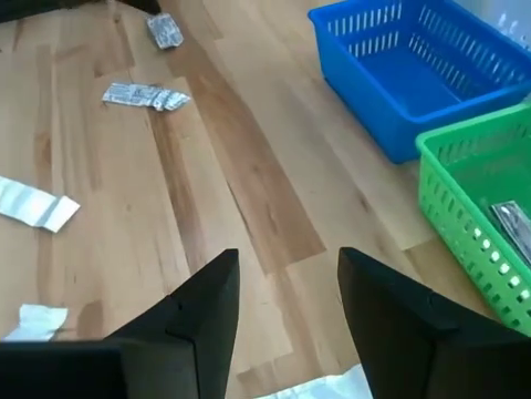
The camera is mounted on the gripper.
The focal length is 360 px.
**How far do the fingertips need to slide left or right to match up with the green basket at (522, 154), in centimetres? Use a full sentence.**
The left-right offset of the green basket at (522, 154) with respect to the end effector is 16.9 cm right.

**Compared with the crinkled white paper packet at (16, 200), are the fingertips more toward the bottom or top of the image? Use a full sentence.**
The fingertips are nearer the bottom of the image than the crinkled white paper packet at (16, 200).

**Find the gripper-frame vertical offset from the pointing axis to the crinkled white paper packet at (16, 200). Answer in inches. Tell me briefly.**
Move 1.7 in down.

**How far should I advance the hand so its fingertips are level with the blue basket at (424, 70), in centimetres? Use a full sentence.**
Ignoring sideways offset, the blue basket at (424, 70) is ahead of the fingertips along the gripper's pointing direction by 25.2 cm.

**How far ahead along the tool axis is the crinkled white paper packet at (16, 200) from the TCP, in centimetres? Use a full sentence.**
Ignoring sideways offset, the crinkled white paper packet at (16, 200) is ahead of the fingertips along the gripper's pointing direction by 16.2 cm.

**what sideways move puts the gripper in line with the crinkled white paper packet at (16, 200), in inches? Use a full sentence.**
The left/right gap between the gripper fingers and the crinkled white paper packet at (16, 200) measures 7.9 in left.

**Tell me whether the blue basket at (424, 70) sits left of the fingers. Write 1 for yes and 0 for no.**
0

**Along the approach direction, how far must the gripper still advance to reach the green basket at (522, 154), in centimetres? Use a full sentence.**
The fingertips would draw even with the green basket at (522, 154) after a forward move of 14.3 cm.

